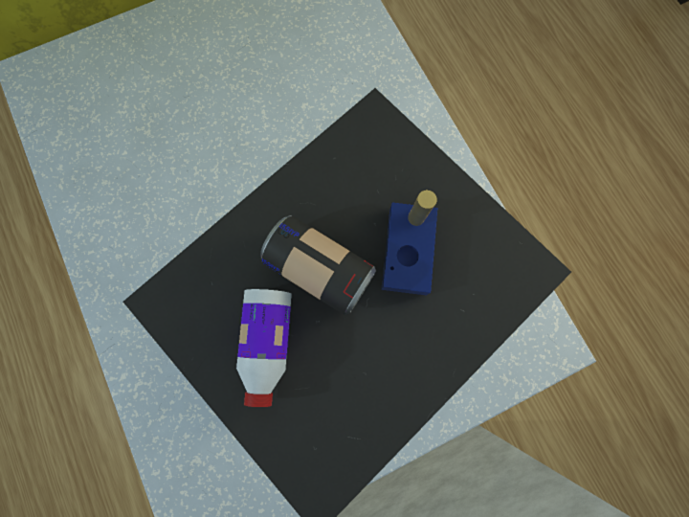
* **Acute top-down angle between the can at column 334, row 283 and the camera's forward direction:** 59 deg
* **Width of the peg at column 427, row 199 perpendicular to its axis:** 2 centimeters
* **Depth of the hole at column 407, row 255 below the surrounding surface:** 1 centimeter
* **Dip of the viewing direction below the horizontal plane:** 78 deg
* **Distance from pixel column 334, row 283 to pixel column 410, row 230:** 12 centimeters
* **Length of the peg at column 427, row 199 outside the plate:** 6 centimeters
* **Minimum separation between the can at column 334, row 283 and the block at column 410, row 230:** 1 centimeter
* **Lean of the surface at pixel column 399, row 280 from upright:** 90 deg
